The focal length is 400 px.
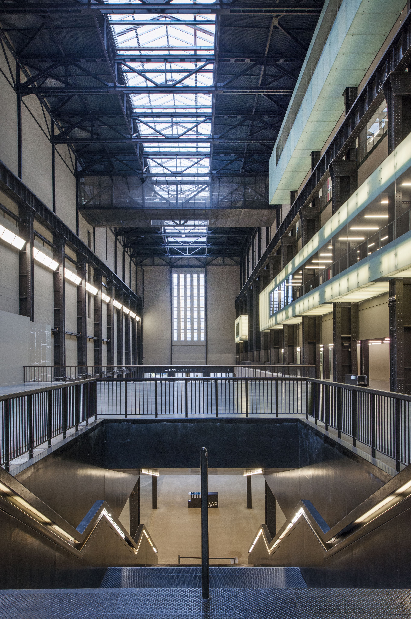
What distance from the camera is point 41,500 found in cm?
647

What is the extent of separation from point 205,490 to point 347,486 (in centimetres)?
440

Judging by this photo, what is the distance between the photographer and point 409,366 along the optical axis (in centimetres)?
1399

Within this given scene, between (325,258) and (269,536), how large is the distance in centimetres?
1379

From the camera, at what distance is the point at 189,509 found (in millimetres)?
24139

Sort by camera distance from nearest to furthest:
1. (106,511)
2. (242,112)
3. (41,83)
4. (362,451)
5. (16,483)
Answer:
(16,483), (362,451), (106,511), (41,83), (242,112)

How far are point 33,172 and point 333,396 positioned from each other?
23319 mm

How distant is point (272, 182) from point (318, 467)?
24582 millimetres

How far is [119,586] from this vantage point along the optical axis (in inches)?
307

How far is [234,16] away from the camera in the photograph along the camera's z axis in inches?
779

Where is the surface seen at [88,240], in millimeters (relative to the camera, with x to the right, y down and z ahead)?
(-11266, -6667, 38114)

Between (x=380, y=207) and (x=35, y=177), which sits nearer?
(x=380, y=207)

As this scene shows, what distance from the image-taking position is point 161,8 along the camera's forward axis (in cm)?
1776

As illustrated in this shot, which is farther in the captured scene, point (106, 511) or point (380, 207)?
point (380, 207)

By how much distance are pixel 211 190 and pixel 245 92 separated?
11595 mm

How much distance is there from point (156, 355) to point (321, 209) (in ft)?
149

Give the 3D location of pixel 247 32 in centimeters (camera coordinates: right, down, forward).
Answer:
(221, -1458, 2083)

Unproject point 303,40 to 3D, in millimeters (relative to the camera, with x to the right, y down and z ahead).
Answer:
(5310, -14549, 21428)

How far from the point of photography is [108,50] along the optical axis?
21.0 metres

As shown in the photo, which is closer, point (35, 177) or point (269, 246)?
point (35, 177)

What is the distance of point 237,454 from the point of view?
11696 millimetres

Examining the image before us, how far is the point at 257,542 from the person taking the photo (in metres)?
14.9

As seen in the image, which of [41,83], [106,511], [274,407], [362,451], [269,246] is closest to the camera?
[362,451]
